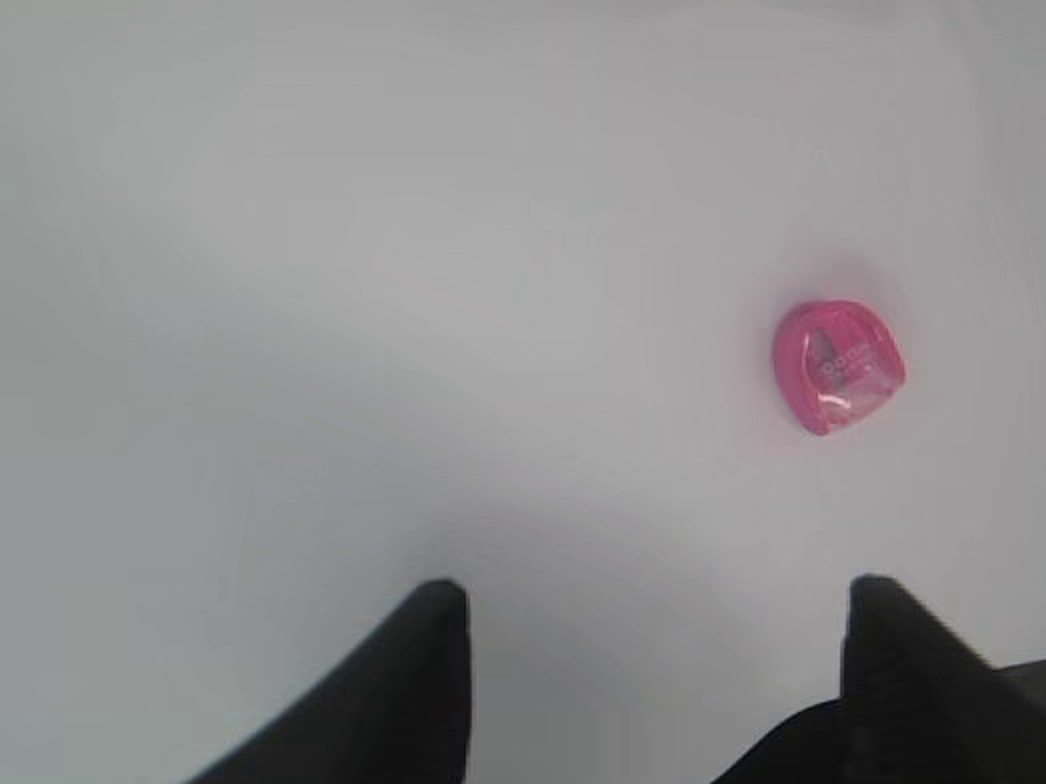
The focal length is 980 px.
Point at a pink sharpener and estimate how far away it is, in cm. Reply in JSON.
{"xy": [837, 363], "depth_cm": 31.1}
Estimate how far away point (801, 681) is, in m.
0.331
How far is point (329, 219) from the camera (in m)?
0.280
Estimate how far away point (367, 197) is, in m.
0.283
